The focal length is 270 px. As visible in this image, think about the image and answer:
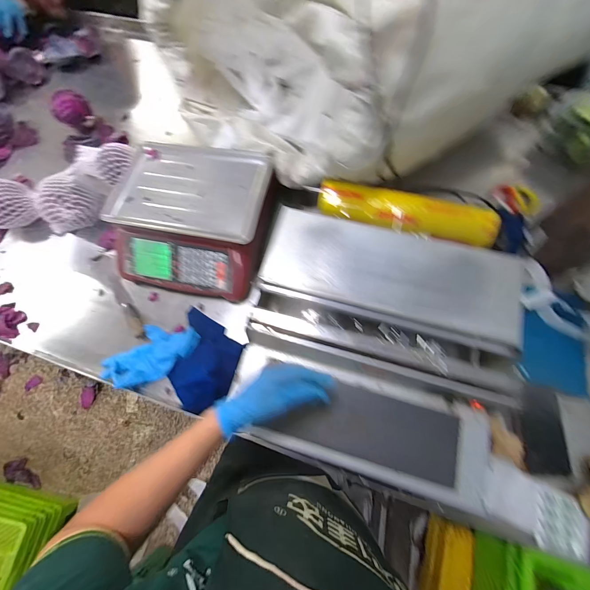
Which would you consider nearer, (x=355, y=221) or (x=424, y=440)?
(x=424, y=440)

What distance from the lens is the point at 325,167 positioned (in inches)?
23.39

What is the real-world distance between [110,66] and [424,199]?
1198 millimetres

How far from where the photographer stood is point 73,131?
86.6 centimetres

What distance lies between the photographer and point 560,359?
2.019ft

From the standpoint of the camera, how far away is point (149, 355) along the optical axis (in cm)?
59.4

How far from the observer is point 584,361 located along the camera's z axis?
1.751 feet

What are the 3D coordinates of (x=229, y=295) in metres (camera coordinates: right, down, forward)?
(-0.152, 0.001, 0.623)

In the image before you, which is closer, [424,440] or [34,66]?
[424,440]

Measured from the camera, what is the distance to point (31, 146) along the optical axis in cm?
86.6

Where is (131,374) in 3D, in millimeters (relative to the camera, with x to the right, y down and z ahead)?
(-349, 170, 575)

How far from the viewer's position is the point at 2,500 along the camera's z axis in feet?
3.383

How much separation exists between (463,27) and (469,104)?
0.393 feet

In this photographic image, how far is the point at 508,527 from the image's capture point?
47.9cm

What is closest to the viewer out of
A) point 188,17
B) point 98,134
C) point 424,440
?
point 424,440

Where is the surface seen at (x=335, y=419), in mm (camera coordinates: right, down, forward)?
(75, 234, 505)

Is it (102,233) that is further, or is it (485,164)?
(485,164)

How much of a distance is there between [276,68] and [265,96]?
9.0 centimetres

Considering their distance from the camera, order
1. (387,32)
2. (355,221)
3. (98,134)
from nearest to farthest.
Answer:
(387,32) < (355,221) < (98,134)

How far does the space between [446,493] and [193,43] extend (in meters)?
1.161

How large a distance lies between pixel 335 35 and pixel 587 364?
2.452 ft

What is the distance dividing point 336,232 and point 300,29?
34.3 centimetres

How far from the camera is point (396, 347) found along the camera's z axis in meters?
0.482
